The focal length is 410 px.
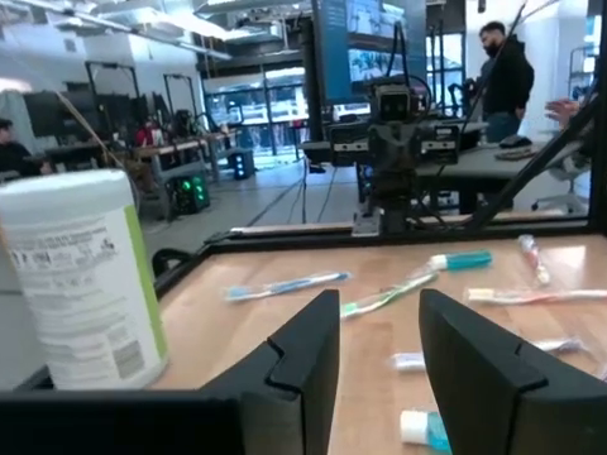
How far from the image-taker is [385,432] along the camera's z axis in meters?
0.32

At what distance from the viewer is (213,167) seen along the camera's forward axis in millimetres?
5795

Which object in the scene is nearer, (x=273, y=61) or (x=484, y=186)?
(x=484, y=186)

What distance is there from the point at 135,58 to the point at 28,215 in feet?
19.53

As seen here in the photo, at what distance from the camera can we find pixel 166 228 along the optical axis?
4.37 metres

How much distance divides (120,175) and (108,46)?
5948mm

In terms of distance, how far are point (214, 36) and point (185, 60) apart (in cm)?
53.8

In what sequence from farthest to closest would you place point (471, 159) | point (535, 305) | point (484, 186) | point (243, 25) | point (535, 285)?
point (243, 25), point (471, 159), point (484, 186), point (535, 285), point (535, 305)

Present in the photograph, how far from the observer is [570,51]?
167.62 inches

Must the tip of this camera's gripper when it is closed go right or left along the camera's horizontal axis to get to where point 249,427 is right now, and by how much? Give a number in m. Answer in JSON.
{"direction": "left", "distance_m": 0.025}

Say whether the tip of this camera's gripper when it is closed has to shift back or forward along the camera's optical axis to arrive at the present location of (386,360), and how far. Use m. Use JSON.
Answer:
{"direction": "forward", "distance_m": 0.302}

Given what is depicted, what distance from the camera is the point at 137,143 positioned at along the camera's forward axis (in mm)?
4772

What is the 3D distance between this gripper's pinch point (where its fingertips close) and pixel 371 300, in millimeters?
450

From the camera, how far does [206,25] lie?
560.5 centimetres

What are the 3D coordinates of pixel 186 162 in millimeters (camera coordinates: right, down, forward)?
(-1474, -827, 5371)

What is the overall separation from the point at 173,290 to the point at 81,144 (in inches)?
169.34

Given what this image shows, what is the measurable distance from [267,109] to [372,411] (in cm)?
561.1

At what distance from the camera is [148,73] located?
5615mm

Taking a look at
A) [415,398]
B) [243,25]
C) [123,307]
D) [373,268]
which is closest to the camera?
[415,398]

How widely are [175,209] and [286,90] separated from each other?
2.18 m

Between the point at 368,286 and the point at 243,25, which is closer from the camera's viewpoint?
the point at 368,286

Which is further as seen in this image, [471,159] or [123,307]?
[471,159]

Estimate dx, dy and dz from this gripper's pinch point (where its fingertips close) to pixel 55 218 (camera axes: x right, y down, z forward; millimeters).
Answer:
(-225, -28, 249)

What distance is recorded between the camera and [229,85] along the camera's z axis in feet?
18.71

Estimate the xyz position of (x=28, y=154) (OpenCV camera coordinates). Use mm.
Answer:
(-2720, -721, 4303)

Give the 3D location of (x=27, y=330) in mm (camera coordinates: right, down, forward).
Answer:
(-1638, 616, 2568)

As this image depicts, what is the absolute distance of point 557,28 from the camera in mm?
4273
